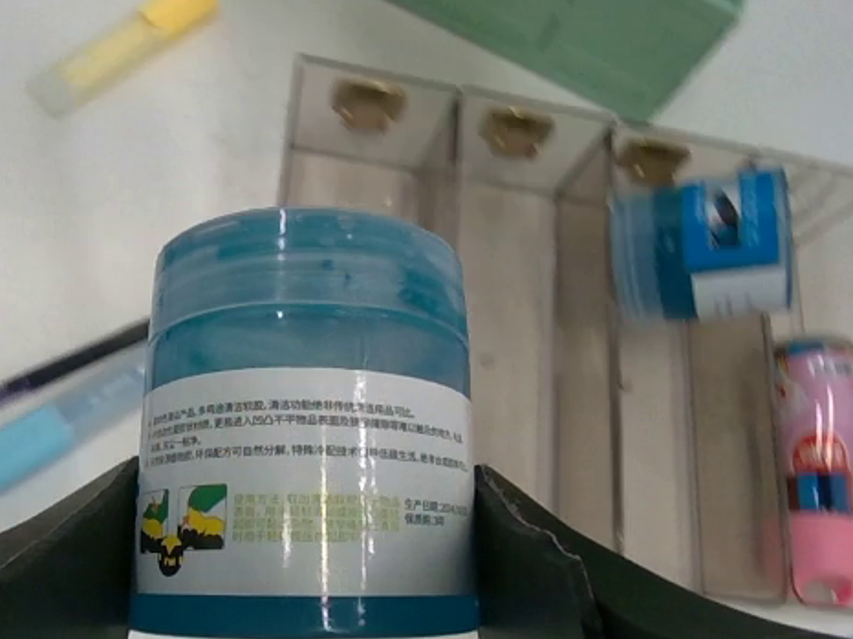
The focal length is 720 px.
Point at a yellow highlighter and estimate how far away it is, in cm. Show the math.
Position in the image: (72, 81)
Opposite edges: (111, 27), (136, 65)
Apparent size = √((136 - 111)² + (65 - 27)²) = 45 px
True size ≈ 2.5 cm
Distance = focal length × true size / apparent size = 720 × 2.5 / 45 = 40.0 cm
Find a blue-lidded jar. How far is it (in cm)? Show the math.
Position in the image: (308, 447)
Opposite edges: (304, 209), (304, 638)
Apparent size = 638 - 209 = 429 px
True size ≈ 6.9 cm
Distance = focal length × true size / apparent size = 720 × 6.9 / 429 = 11.6 cm
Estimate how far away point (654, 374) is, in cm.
39.2
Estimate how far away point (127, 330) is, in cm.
34.4
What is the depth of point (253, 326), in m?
0.115
